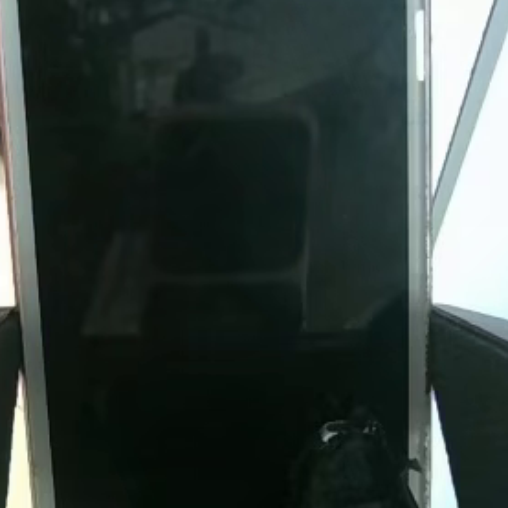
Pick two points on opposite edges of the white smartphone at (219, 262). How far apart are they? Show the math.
Physical size ≈ 5.5 cm
Edges: (15, 262), (426, 262)
Size in the image = 426 − 15 = 411 px
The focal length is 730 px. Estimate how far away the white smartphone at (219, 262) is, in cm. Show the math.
Depth = focal length × physical size / size in the image = 730 × 5.5 / 411 = 9.8 cm
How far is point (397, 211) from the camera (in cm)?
9.5
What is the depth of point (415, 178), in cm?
9.5
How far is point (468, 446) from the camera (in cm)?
8.8
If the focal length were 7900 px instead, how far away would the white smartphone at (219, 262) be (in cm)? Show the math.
Depth = focal length × physical size / size in the image = 7900 × 5.5 / 411 = 105.7 cm
